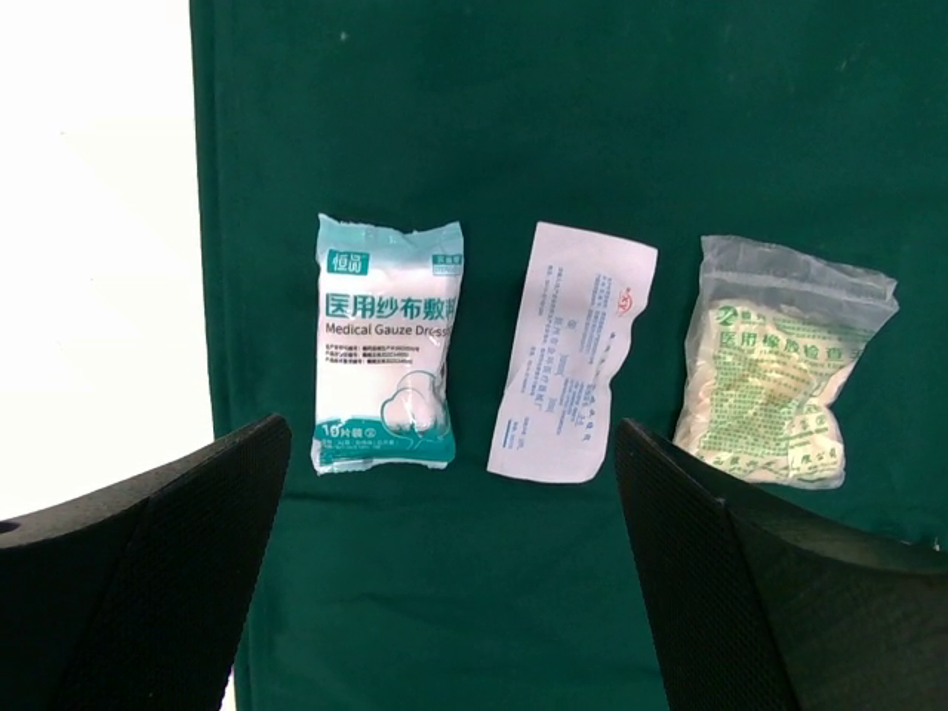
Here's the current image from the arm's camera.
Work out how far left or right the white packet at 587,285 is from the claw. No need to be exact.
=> right by 5cm
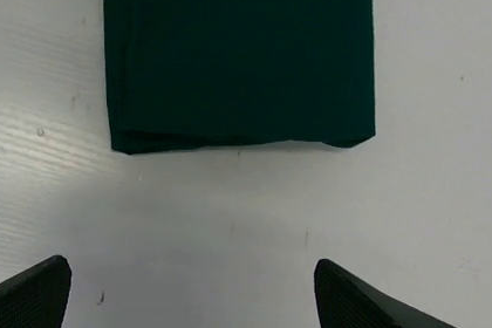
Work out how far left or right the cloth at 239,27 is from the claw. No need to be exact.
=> right by 2cm
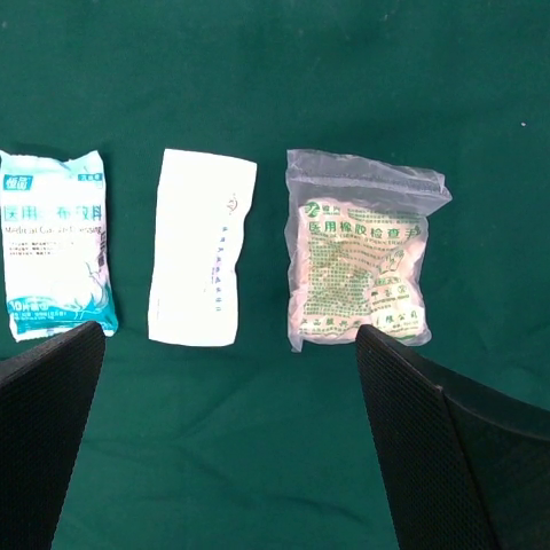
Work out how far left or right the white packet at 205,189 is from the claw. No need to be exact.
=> left by 2cm
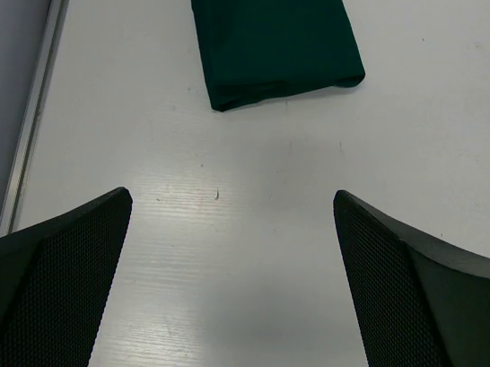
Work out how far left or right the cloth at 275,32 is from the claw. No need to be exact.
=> right by 4cm
